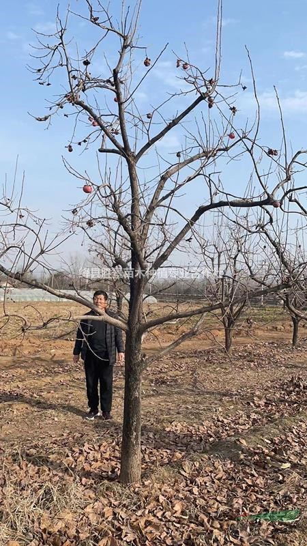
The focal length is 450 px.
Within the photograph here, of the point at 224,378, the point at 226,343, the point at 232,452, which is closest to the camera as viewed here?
the point at 232,452

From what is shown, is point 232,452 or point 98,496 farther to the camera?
point 232,452

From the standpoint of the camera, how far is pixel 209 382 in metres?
8.68

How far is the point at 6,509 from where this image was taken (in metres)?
3.31

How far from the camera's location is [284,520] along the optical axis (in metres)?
3.45

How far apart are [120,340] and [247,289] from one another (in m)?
2.88

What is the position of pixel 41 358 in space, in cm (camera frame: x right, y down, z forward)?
(-283, 217, 1152)

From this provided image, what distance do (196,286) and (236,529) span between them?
2797 mm

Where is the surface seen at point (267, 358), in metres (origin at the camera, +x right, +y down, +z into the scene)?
(2.84, 2.14, 11.33)

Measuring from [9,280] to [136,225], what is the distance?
1263 millimetres

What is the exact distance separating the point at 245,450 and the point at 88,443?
1722 mm

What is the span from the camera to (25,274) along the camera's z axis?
3.27m

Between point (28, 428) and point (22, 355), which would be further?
point (22, 355)

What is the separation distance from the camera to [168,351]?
4.02 m

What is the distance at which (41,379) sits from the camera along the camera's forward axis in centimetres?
866

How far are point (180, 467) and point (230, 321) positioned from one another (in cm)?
697

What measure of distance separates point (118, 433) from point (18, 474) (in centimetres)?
167

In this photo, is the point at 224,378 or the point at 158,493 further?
the point at 224,378

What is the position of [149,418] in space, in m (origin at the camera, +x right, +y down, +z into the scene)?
(-0.05, 1.98, 6.19)

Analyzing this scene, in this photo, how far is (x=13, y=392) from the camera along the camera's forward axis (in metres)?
7.66

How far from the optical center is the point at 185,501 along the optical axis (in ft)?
12.3

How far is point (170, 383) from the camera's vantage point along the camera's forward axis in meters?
8.57

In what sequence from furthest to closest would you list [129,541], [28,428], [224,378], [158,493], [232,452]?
1. [224,378]
2. [28,428]
3. [232,452]
4. [158,493]
5. [129,541]
